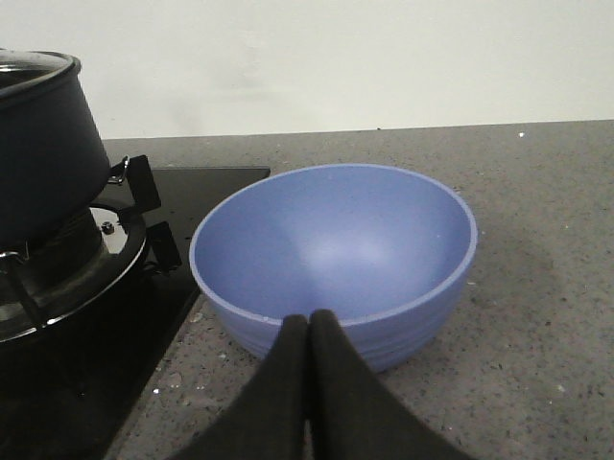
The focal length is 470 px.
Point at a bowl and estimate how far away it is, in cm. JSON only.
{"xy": [330, 259], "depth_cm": 31.9}
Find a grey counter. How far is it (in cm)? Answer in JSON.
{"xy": [538, 288], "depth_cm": 29.4}
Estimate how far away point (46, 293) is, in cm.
32.2
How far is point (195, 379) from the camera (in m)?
0.266
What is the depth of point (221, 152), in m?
0.538
